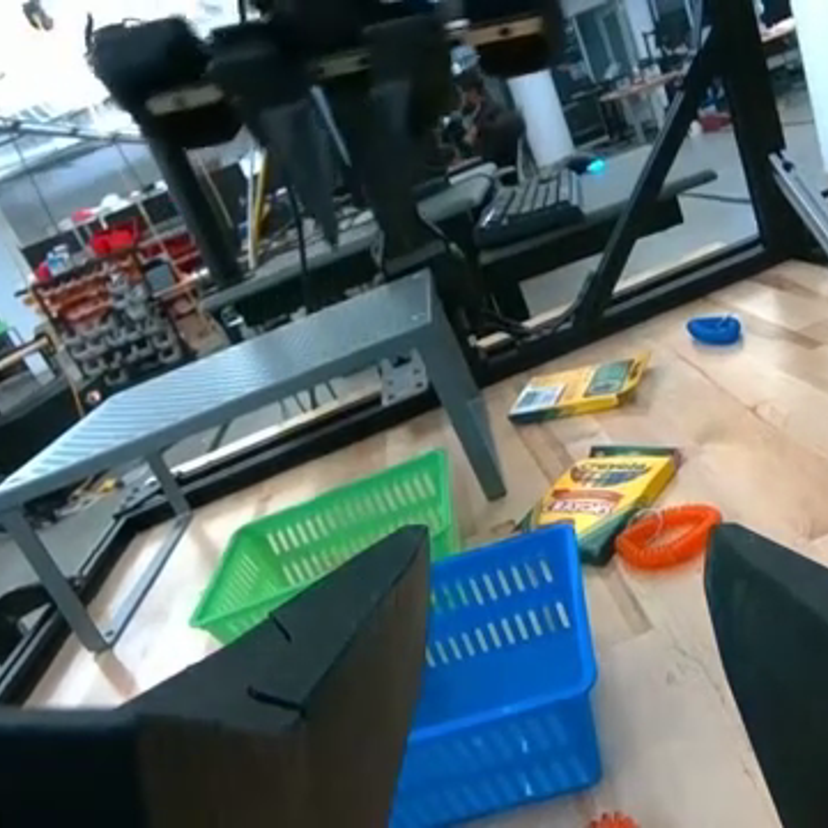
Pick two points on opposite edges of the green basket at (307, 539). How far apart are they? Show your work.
Physical size ≈ 16.0 cm
Opposite edges: (201, 598), (449, 499)
Apparent size = √((449 − 201)² + (598 − 499)²) = 267 px
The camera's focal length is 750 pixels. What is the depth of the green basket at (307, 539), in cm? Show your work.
Depth = focal length × physical size / apparent size = 750 × 16.0 / 267 = 44.9 cm
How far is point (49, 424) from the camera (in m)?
3.820
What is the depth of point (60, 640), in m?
0.571
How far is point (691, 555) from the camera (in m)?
0.387
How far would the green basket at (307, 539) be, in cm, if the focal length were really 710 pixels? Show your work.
Depth = focal length × physical size / apparent size = 710 × 16.0 / 267 = 42.5 cm
